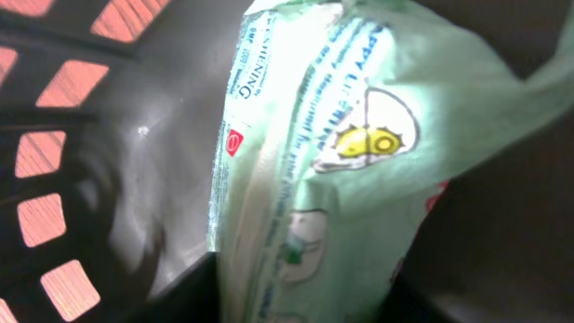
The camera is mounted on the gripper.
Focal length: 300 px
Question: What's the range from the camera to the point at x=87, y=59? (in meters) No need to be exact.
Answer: 0.08 meters

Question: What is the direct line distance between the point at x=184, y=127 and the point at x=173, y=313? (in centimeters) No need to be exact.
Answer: 6 centimeters

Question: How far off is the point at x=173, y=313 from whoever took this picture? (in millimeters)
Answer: 64 millimeters

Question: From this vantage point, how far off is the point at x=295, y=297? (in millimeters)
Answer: 64 millimeters

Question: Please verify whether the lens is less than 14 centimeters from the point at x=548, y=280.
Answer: Yes

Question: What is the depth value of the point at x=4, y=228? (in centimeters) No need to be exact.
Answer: 10 centimeters

